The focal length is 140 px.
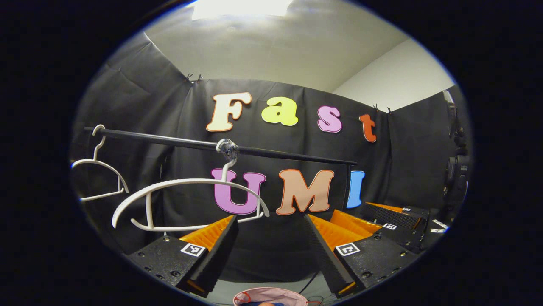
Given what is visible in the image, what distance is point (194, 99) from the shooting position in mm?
803

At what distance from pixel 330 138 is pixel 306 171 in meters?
0.285

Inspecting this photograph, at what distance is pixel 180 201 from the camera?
634 millimetres

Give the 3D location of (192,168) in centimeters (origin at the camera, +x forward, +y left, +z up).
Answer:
(70.4, 46.9, -9.2)

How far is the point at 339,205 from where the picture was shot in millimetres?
683

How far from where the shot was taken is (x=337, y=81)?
5.222ft

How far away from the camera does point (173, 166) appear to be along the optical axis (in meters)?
0.673

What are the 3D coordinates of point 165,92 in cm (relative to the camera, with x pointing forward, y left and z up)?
(56.9, 67.8, 44.8)

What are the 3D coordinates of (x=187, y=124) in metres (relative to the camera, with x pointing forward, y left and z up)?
(0.757, 0.565, 0.232)

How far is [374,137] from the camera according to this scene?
0.817 m

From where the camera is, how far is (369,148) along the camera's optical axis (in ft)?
2.607

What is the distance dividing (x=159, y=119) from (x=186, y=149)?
11.22 inches

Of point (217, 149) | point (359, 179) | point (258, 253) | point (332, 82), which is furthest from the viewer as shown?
point (332, 82)

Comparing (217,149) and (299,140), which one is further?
(299,140)

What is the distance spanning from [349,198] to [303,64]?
5.925 feet

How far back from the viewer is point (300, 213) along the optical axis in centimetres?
66.4

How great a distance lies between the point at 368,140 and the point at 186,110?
52.84 inches

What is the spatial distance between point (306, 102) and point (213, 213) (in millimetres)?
990

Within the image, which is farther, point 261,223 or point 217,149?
point 261,223

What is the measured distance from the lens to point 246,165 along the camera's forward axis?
72.1 cm

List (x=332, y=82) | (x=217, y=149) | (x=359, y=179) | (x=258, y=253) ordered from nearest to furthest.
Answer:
(x=217, y=149), (x=258, y=253), (x=359, y=179), (x=332, y=82)

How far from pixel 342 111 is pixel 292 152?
21.50 inches

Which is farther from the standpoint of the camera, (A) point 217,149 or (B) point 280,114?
(B) point 280,114
